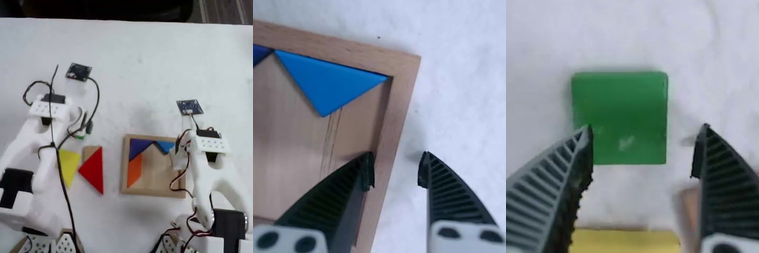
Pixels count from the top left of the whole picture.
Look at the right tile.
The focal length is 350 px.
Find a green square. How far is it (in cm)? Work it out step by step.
Pixel: (620, 116)
Endpoints: (619, 70), (619, 165)
Apparent span = 165 - 70 = 95 px
Actual span ~ 3.7 cm
Depth = focal length * actual span / apparent span = 350 * 3.7 / 95 = 13.6 cm
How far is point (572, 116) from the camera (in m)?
0.143
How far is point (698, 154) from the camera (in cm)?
11.5
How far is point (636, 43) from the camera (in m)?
0.136
